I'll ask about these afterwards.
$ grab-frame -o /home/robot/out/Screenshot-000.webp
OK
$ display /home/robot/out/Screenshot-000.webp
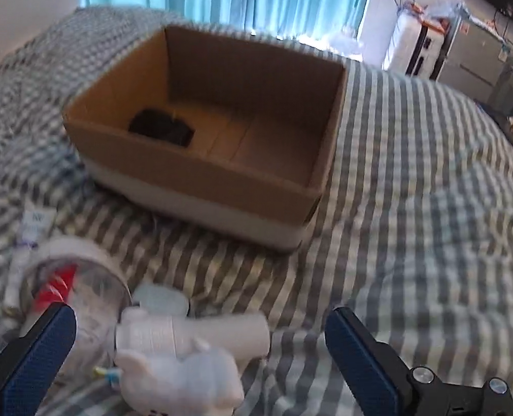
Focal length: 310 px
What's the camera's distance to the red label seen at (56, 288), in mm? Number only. 161
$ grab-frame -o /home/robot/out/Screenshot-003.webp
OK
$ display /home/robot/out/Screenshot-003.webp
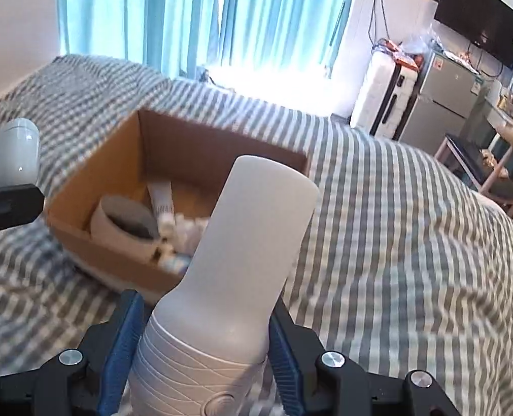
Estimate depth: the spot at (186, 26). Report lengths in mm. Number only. 1628
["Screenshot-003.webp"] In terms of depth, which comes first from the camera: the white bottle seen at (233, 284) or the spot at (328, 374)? spot at (328, 374)
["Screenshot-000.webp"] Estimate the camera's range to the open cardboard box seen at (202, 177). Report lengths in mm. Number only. 221
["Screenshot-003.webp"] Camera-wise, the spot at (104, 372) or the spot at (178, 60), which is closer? spot at (104, 372)
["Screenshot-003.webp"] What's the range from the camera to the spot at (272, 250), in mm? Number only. 97
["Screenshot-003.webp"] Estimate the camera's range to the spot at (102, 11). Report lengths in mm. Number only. 979
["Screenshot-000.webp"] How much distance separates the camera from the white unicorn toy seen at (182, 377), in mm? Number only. 138
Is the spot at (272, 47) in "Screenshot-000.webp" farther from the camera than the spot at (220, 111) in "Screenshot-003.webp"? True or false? false
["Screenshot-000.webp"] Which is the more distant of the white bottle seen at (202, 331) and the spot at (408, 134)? spot at (408, 134)
